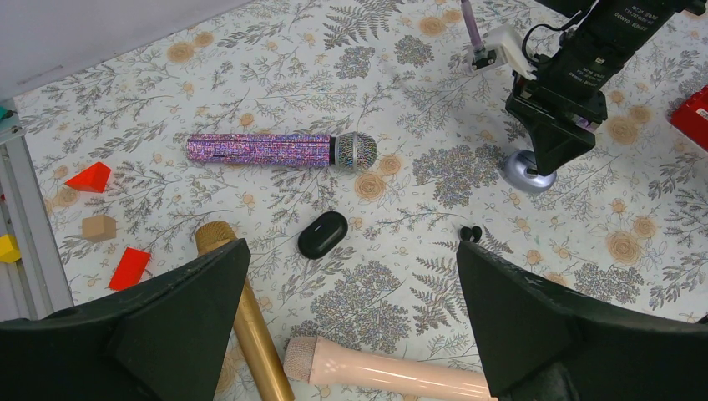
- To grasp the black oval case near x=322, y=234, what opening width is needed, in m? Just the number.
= 0.038
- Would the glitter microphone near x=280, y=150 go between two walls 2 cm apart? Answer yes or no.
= No
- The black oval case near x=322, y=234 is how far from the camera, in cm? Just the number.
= 42.2
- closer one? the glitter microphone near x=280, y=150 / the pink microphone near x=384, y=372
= pink microphone
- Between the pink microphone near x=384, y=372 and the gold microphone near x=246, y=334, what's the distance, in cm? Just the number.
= 14.8
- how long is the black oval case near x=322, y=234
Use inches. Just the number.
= 2.6
